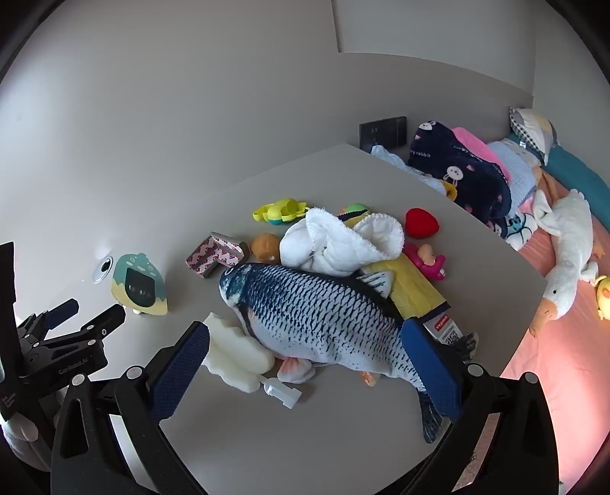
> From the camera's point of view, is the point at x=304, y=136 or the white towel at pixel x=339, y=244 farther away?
the point at x=304, y=136
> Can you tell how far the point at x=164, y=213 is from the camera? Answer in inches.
approx. 15.2 inches
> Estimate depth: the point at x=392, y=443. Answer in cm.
approx. 13.9 centimetres
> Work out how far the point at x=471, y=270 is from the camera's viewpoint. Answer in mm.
approx. 236 millimetres
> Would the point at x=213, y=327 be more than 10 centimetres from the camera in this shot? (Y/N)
Y
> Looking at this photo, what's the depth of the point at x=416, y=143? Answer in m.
approx. 0.513 metres
